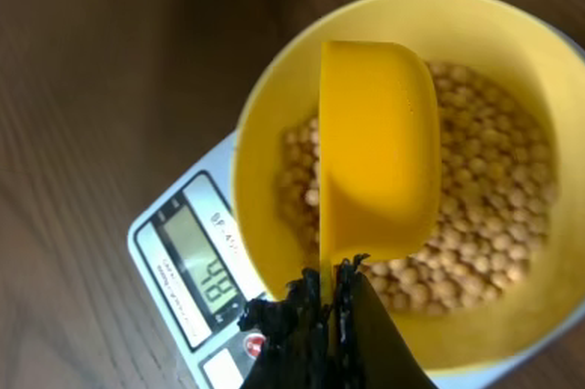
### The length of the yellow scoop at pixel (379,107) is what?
5.5 centimeters

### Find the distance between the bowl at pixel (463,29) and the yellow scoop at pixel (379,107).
7.2 centimeters

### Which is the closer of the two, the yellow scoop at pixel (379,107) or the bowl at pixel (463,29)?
The yellow scoop

